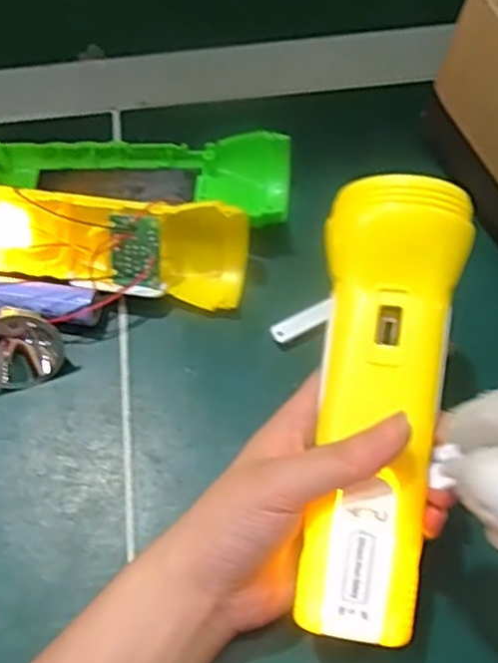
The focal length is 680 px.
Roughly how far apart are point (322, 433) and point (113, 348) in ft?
0.46

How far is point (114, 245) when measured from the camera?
0.34 meters

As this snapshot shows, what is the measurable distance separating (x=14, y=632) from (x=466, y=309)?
0.30 m

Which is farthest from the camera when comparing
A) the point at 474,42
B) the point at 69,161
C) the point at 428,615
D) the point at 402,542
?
the point at 69,161

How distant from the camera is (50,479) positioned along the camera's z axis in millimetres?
316

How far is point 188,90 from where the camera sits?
432 mm

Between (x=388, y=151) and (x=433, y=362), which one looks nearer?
(x=433, y=362)

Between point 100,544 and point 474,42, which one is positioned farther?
point 474,42

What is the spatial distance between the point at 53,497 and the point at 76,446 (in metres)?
0.03

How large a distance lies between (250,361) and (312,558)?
0.13m

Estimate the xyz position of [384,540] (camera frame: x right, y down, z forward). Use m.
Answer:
(0.047, 0.074, 0.234)

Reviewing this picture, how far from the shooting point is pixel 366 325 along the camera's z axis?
251mm

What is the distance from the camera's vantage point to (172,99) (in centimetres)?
42.8

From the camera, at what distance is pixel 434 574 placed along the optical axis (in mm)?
290

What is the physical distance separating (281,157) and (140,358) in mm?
131

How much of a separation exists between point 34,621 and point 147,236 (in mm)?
187

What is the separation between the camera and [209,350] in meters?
0.35

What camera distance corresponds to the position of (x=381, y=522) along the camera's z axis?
0.23 m

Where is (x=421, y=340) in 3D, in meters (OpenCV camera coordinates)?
(0.061, 0.004, 0.249)

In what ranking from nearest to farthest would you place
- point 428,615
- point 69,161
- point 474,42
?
point 428,615 → point 474,42 → point 69,161

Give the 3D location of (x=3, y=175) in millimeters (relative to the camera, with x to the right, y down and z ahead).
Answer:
(-139, -86, 392)

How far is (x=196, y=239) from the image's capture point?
0.36 metres
